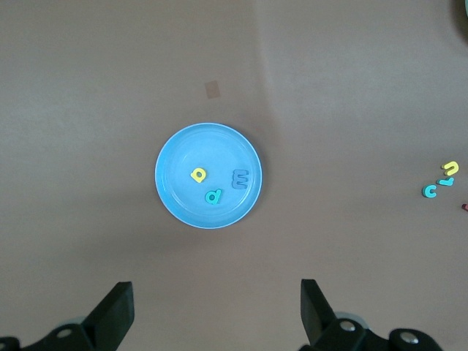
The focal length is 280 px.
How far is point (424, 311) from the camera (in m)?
0.584
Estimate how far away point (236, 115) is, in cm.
52.7
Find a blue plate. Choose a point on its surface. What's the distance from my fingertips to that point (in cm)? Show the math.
Where the fingertips would meet: pixel (218, 285), depth ~ 16.4 cm
Blue plate: pixel (208, 167), depth ~ 54.0 cm
Ahead = object depth - fingertip depth = 54.0 - 16.4 = 37.6 cm
Right of the fingertips ~ -4.2 cm
Down from the fingertips ~ -8.3 cm
Total distance = sqrt(ahead**2 + right**2 + down**2) = sqrt(37.6**2 + (-4.2)**2 + (-8.3)**2) = 38.7 cm
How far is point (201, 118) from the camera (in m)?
0.528
